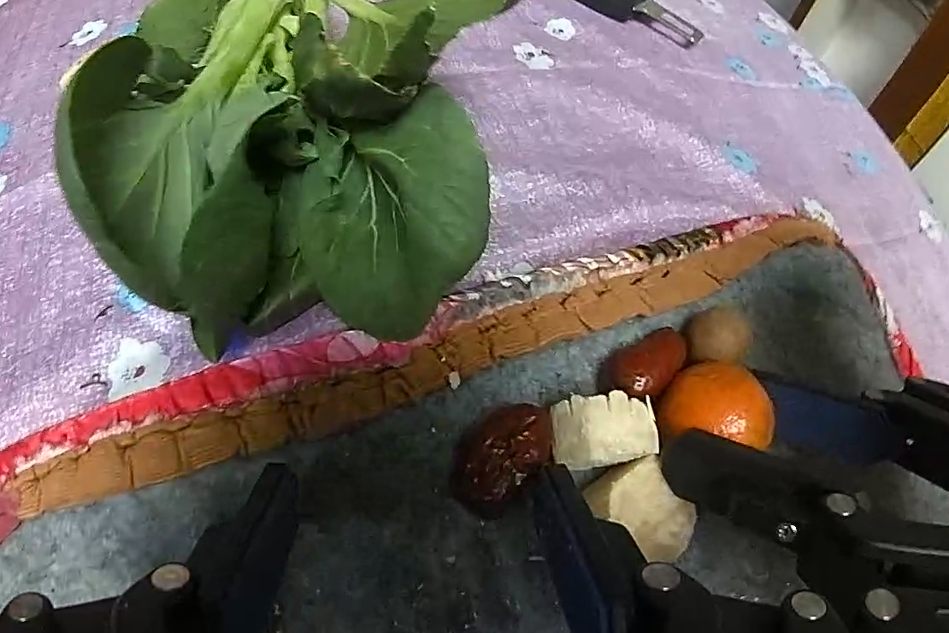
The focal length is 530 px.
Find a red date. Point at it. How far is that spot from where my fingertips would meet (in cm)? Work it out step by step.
Where the fingertips would meet: pixel (416, 475), depth ≈ 13.1 cm
Red date: pixel (503, 458), depth ≈ 12.0 cm
Forward = object depth − fingertip depth = 12.0 − 13.1 = -1.1 cm
Right of the fingertips ≈ 2.0 cm
Down from the fingertips ≈ -0.7 cm
Distance = √(forward² + right² + down²) = √((-1.1)² + 2.0² + (-0.7)²) = 2.4 cm
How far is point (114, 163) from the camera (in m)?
0.11
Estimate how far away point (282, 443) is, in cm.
12.8
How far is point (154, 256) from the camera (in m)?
0.11
